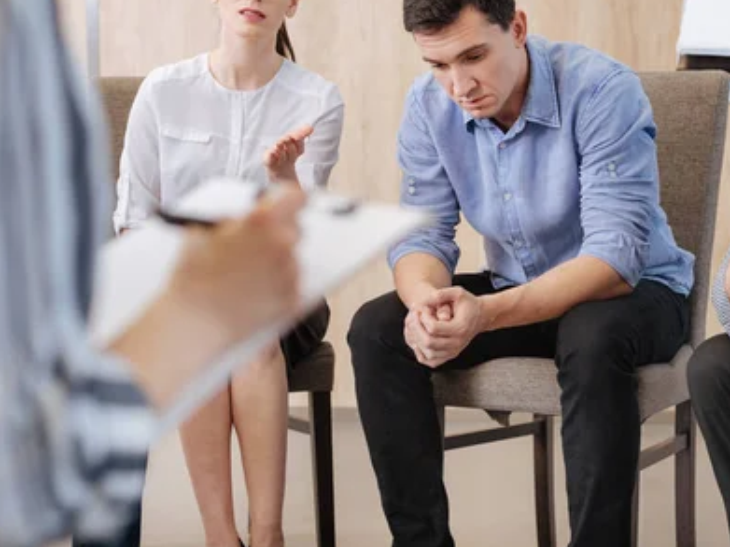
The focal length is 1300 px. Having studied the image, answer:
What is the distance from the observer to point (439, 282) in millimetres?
2323

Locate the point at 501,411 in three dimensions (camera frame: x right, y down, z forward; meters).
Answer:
(0.23, 0.24, 2.22)

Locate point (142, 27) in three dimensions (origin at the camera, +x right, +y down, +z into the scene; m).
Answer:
(-0.63, -0.70, 3.72)

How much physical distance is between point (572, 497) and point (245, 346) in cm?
142

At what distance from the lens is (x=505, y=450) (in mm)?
3329

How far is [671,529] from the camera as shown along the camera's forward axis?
2.68 m

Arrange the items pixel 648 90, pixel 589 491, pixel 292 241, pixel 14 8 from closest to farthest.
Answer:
1. pixel 14 8
2. pixel 292 241
3. pixel 589 491
4. pixel 648 90

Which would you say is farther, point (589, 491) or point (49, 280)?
point (589, 491)

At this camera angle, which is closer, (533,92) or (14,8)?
(14,8)

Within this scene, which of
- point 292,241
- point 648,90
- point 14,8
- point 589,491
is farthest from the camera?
point 648,90

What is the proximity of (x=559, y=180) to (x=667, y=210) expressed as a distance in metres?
0.24

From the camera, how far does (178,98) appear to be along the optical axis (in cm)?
255

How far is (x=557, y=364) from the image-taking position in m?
2.07

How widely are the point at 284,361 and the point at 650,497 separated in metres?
1.05

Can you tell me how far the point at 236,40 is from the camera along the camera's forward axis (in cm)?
256

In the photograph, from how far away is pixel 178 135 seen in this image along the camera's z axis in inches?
99.1

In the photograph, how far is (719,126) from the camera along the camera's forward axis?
2.29 metres

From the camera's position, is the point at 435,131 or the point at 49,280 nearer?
the point at 49,280

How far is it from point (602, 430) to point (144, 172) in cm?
104

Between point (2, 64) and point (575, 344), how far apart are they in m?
1.54

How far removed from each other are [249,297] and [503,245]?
5.53ft

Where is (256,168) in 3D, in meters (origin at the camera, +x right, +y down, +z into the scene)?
(-0.20, -0.20, 2.46)

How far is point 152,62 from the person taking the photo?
12.2 ft
